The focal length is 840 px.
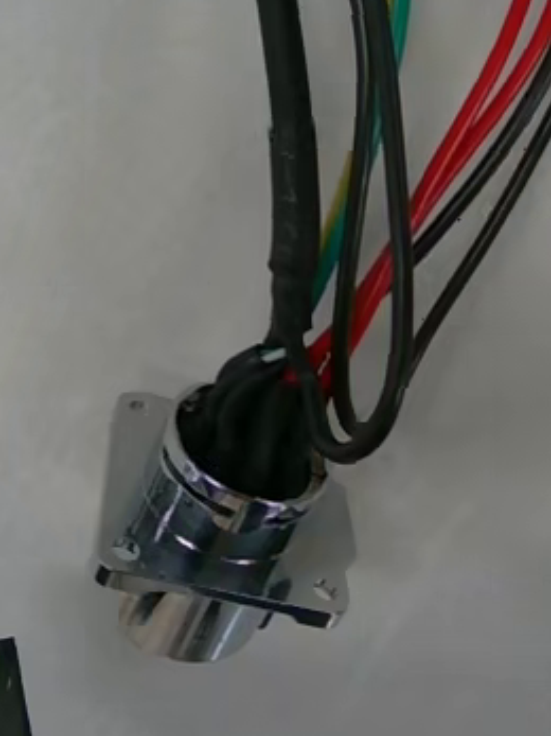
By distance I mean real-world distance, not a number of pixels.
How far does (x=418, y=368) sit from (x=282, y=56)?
0.177 ft

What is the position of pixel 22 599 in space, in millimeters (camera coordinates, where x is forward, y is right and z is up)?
(135, -39, -35)

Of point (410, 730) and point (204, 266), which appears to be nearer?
point (204, 266)

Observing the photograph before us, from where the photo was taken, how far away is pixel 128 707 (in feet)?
0.464

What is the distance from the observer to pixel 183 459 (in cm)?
10.6

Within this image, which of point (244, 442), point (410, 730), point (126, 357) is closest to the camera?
point (244, 442)

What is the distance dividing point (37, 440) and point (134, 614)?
0.099ft

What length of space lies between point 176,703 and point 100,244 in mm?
76

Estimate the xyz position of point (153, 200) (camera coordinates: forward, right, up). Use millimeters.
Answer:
(120, -18, 25)

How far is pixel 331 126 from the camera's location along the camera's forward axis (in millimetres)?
120

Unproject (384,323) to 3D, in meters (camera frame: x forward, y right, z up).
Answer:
(0.127, 0.017, 0.007)

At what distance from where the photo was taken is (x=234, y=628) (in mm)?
116

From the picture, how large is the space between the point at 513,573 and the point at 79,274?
87 mm

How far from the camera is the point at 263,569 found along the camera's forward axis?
0.367 ft

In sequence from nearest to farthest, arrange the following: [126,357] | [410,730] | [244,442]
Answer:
[244,442] < [126,357] < [410,730]

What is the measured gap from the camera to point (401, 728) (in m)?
0.148

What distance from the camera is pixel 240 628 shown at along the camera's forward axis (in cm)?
11.6

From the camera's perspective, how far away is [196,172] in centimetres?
12.0

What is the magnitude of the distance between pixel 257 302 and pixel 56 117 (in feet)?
0.129

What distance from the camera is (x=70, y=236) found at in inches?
4.72

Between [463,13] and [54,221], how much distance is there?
2.65 inches

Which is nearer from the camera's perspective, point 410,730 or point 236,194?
point 236,194

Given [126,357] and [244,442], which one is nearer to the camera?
[244,442]
